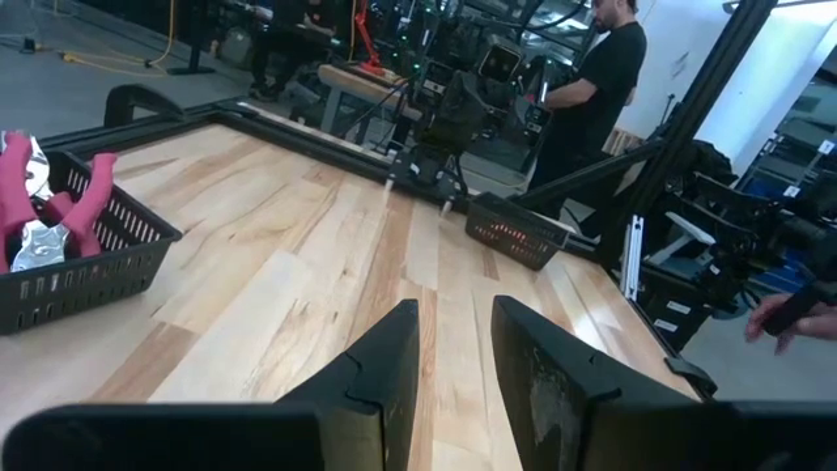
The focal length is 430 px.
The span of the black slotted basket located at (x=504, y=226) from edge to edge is 5.5 in.
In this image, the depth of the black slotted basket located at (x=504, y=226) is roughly 24.8 in.
